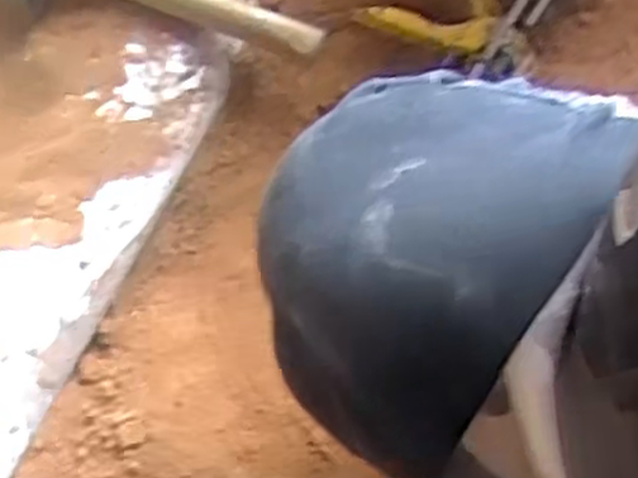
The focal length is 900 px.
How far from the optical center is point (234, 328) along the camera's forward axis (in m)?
0.717

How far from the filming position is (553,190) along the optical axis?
1.105 feet

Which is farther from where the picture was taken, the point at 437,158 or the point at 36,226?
the point at 36,226

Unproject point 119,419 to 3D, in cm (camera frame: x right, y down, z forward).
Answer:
(-15.2, 13.8, 66.8)

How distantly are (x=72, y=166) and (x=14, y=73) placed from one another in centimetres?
9.8

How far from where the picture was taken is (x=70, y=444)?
2.134 feet

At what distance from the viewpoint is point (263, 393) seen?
71.1cm

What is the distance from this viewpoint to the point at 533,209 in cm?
33.1

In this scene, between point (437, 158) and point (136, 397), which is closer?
point (437, 158)

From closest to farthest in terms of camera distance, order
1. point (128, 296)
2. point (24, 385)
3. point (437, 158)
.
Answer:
point (437, 158)
point (24, 385)
point (128, 296)

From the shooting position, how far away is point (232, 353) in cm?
71.2

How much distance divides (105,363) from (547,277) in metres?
0.425

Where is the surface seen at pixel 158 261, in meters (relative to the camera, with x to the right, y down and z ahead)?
(-0.131, 0.018, 0.723)

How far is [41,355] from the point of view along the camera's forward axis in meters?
0.629

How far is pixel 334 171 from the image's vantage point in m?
0.345

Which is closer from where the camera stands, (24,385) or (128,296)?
(24,385)

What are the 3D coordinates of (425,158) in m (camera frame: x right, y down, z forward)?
(0.035, -0.028, 0.332)

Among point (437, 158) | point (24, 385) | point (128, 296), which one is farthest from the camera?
point (128, 296)

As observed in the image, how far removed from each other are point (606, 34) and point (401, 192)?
613 mm

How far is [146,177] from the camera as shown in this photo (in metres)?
0.698

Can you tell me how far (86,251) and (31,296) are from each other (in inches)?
2.15

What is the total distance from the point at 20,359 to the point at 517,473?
1.299ft

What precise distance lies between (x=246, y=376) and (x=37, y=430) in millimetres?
170
